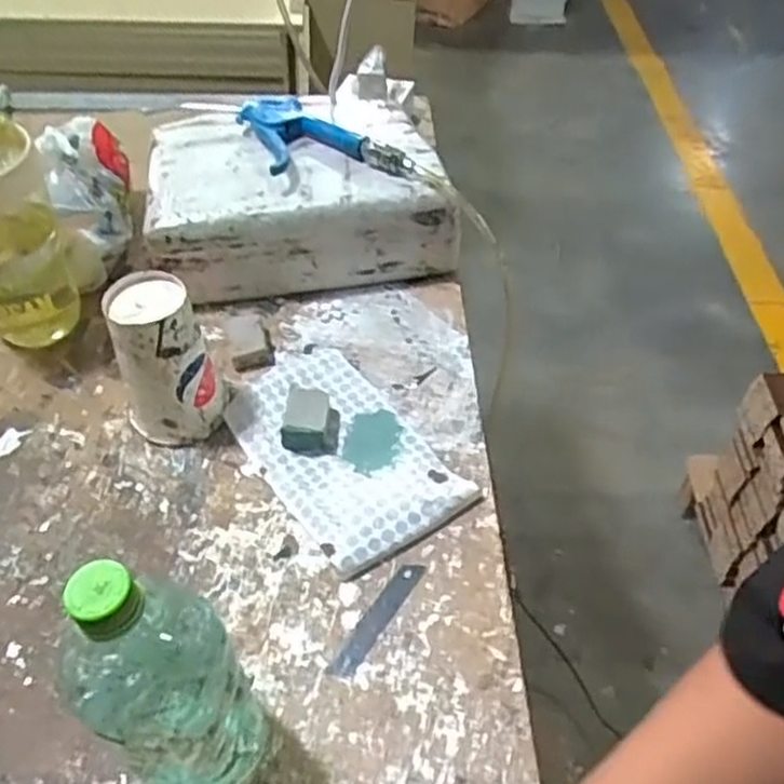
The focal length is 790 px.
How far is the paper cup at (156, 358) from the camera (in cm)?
63.7
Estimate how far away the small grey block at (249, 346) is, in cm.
72.2
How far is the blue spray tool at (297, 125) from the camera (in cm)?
76.6
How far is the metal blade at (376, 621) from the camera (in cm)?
55.1
